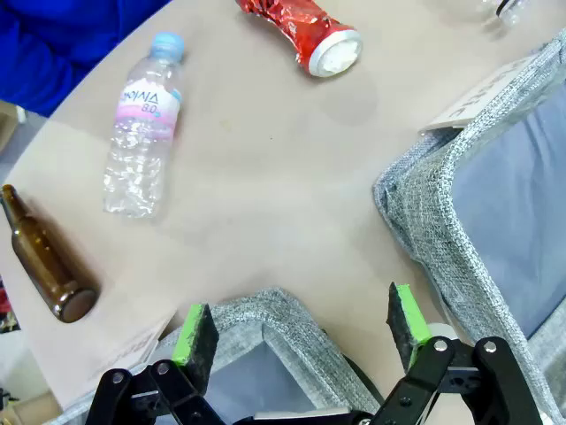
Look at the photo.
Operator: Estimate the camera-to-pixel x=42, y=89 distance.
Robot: 30.3cm
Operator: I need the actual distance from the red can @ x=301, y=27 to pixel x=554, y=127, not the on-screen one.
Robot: 24.9cm
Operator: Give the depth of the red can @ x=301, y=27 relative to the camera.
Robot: 22.7cm
